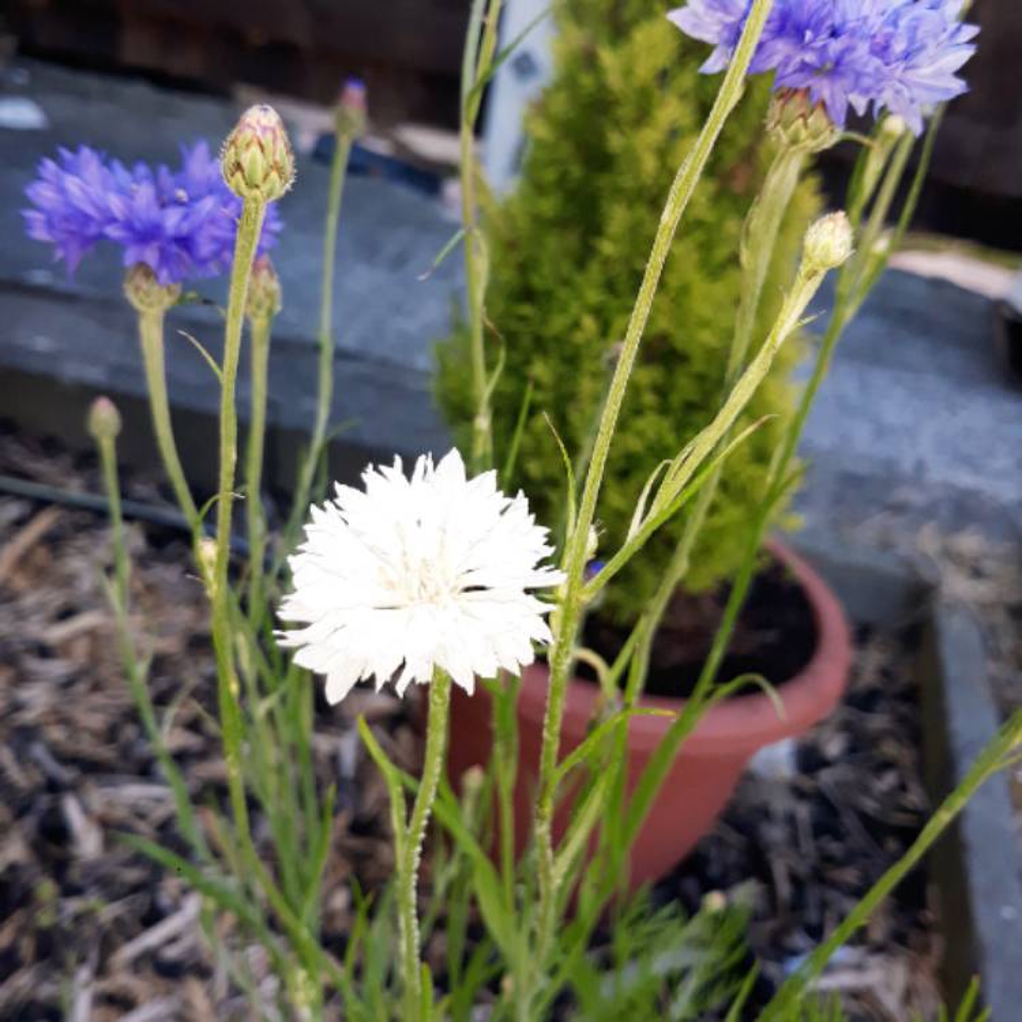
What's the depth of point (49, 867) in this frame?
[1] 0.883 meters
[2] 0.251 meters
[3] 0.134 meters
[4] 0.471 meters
4
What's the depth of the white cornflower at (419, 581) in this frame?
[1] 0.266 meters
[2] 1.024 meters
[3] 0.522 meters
1
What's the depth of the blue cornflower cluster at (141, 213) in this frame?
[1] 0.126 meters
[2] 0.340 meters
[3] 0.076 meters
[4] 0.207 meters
2
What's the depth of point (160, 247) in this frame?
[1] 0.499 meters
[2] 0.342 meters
2
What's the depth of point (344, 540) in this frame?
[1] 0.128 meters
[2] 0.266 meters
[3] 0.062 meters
2
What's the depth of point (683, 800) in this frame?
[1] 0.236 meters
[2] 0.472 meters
2
